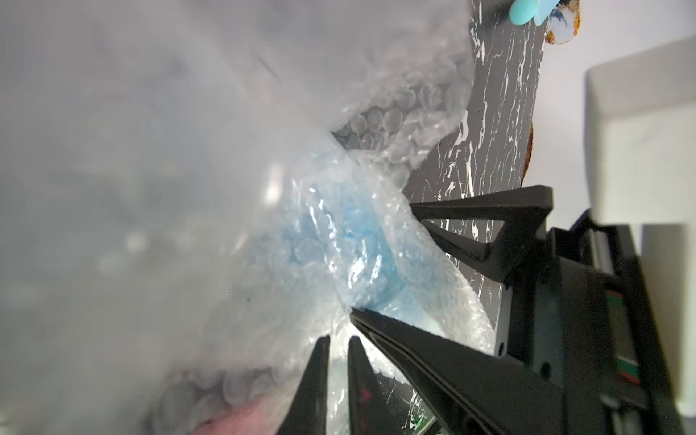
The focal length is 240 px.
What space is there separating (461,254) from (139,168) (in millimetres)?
174

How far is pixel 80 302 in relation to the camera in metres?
0.09

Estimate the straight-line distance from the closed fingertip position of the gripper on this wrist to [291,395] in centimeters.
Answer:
5.3

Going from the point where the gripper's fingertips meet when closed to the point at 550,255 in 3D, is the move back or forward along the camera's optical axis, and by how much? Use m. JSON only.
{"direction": "forward", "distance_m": 0.021}

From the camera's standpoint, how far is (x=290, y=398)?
12.4cm

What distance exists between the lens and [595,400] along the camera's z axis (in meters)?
0.07

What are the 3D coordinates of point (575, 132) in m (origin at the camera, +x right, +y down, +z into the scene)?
(0.432, -0.136, 0.446)

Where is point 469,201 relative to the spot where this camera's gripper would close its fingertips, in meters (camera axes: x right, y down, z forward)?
(0.072, -0.056, 0.040)

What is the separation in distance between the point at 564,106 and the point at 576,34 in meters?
0.12

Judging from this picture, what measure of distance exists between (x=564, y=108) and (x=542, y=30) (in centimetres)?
15.0

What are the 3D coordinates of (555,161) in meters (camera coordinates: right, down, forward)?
(0.414, -0.092, 0.466)

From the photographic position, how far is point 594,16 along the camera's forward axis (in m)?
0.43

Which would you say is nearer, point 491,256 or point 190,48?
point 190,48

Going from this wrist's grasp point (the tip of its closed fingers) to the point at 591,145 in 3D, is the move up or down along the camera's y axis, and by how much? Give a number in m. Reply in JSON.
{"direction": "up", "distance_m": 0.066}

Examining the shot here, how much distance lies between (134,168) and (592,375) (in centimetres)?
16.6

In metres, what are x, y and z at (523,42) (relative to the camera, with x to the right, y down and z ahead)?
(0.258, -0.223, 0.340)

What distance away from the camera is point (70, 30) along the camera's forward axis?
0.254 ft

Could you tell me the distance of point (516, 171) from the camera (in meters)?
0.41

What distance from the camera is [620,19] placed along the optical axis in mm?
405

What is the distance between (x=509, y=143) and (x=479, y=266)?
11.60 inches

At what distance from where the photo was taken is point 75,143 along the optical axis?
82 mm

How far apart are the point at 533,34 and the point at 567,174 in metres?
0.24

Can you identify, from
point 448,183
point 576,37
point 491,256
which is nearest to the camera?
point 491,256

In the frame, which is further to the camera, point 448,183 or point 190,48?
point 448,183

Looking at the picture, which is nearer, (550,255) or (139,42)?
(139,42)

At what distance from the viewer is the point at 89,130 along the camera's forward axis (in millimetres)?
84

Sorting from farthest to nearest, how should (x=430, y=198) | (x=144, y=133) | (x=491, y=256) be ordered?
1. (x=430, y=198)
2. (x=491, y=256)
3. (x=144, y=133)
